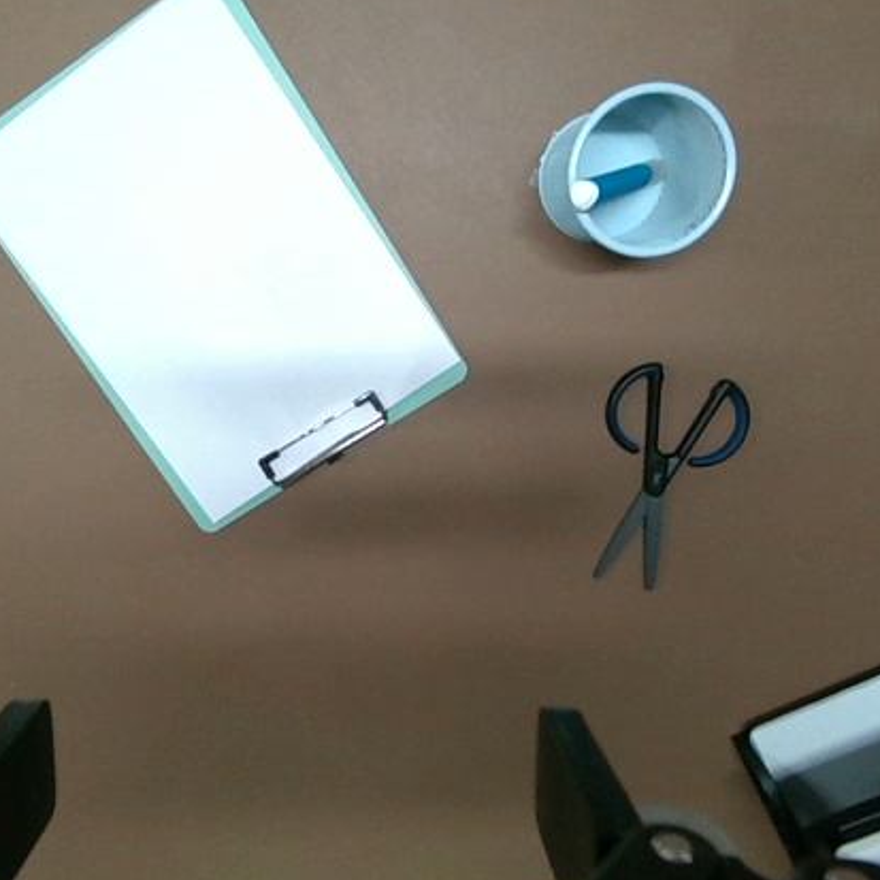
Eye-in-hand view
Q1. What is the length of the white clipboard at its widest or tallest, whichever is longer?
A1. Roughly 30.8 centimeters.

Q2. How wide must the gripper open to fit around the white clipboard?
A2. Roughly 22.0 centimeters.

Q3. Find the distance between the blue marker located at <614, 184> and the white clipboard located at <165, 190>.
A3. Roughly 28.6 centimeters.

